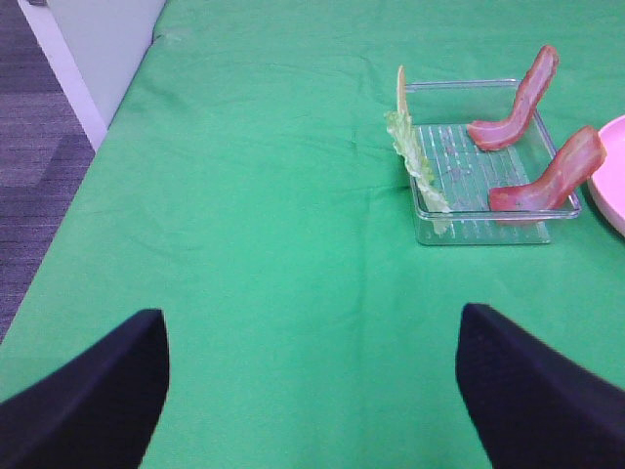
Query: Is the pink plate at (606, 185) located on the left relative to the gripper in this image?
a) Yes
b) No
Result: b
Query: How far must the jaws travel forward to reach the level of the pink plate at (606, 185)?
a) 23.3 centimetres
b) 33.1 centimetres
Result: b
